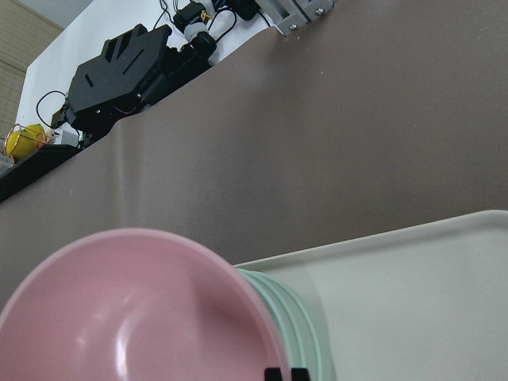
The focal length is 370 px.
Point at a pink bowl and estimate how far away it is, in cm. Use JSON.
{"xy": [141, 305], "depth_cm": 20.8}
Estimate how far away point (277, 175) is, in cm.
38.6
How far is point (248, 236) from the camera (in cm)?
38.6
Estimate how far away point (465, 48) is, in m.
0.303
